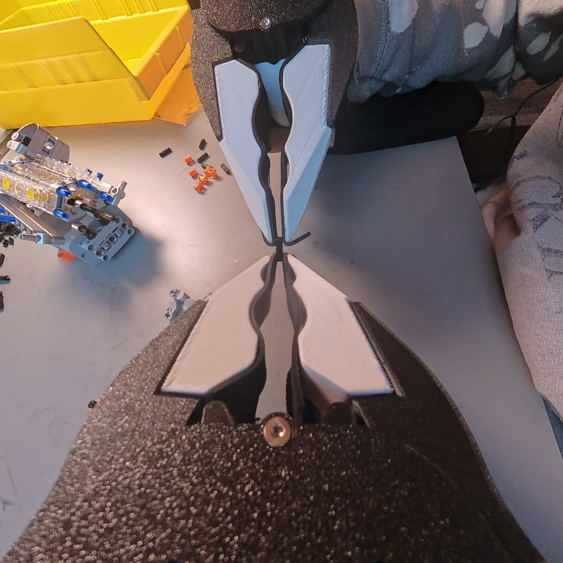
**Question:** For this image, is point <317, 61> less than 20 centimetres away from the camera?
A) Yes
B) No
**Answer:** A

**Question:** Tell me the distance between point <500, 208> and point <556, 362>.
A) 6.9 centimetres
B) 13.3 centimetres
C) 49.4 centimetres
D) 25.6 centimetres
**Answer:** B

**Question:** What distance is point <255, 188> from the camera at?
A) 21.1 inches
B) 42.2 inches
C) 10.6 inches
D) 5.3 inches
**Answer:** D

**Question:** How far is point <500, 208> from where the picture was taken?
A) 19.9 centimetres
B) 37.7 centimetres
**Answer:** A

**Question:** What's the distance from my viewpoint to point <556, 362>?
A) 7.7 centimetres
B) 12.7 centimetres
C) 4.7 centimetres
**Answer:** B

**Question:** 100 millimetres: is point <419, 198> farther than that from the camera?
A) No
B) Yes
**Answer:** B

